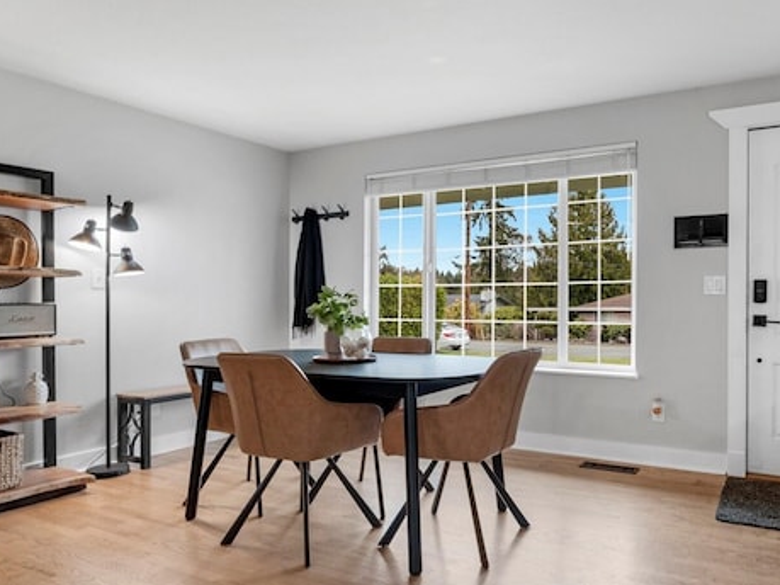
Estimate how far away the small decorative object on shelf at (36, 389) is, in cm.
355.9
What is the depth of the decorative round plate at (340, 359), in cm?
304.3
